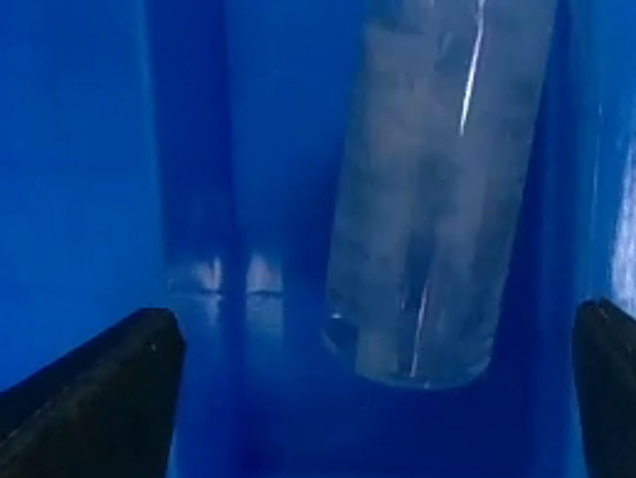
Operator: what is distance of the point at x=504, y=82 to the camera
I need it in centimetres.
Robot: Close to 19.6 cm.
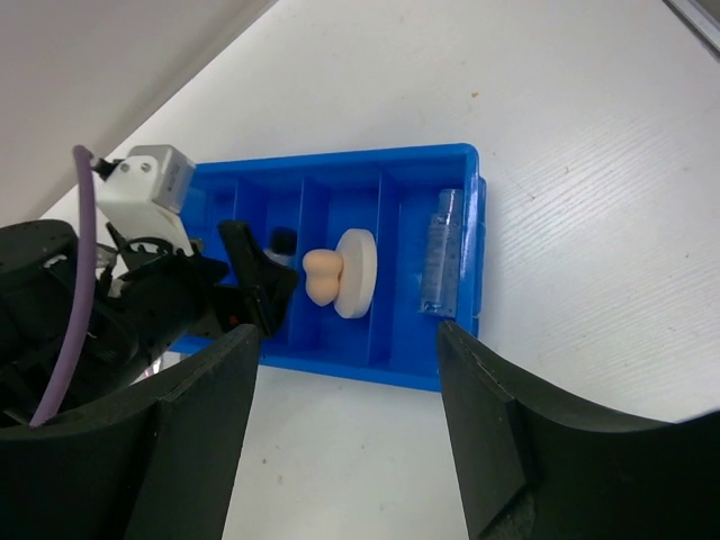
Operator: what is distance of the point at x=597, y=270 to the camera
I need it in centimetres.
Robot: Close to 38.5 cm.
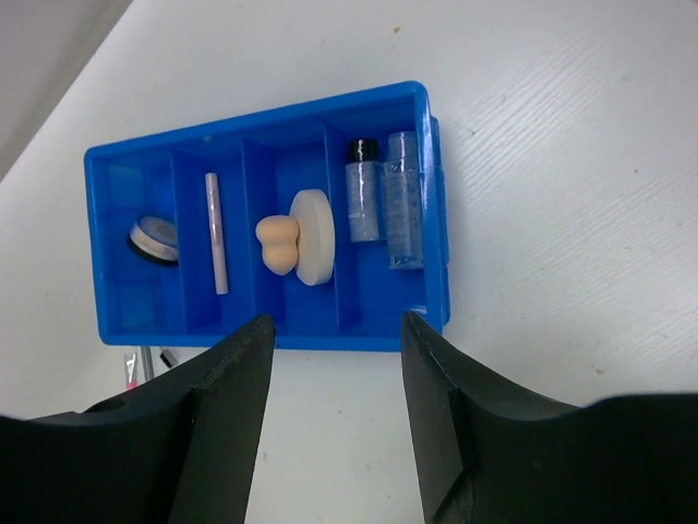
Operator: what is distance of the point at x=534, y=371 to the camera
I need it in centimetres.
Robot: Close to 36.9 cm.
